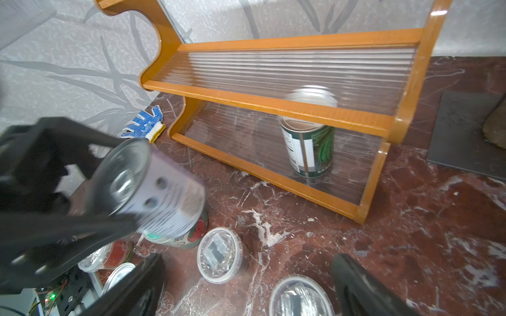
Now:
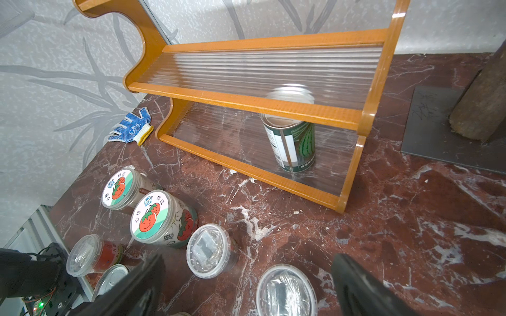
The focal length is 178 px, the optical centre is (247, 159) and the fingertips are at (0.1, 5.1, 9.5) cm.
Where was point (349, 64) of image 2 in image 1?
[374, 66]
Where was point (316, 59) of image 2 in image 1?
[335, 60]
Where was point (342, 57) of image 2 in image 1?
[366, 58]
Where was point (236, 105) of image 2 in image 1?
[254, 107]
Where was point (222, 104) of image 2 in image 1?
[238, 105]
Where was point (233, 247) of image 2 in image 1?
[244, 252]
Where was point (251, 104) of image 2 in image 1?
[269, 106]
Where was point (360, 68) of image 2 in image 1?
[388, 70]
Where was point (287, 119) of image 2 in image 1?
[308, 122]
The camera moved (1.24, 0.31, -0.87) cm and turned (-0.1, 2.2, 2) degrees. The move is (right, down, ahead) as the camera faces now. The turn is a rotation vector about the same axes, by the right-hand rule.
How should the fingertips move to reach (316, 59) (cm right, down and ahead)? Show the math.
Same point in image 1: (335, 60)
Lens distortion: small
Corrected for the turn = (335, 60) rotated by (0.1, -2.2, -2) degrees = (323, 58)
Parallax in x = 323 - 316 = 7 px, too small to triangulate
Estimated depth ≈ 24.9 cm
Right of the camera ≈ 9.7 cm
Down from the camera ≈ -13.0 cm
Offset = (right, down, depth) - fingertips = (9.7, -13.0, 24.9) - (0.1, 5.1, 9.5) = (9.6, -18.1, 15.4) cm
Between the fingers? no
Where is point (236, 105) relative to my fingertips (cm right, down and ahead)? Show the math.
Same point in image 1: (254, 107)
Lens distortion: small
Corrected for the turn = (254, 107) rotated by (0.1, -2.2, -2) degrees = (245, 107)
Parallax in x = 245 - 236 = 9 px, too small to triangulate
Estimated depth ≈ 25.2 cm
Right of the camera ≈ -1.5 cm
Down from the camera ≈ -7.0 cm
Offset = (right, down, depth) - fingertips = (-1.5, -7.0, 25.2) - (0.1, 5.1, 9.5) = (-1.6, -12.1, 15.7) cm
Between the fingers? no
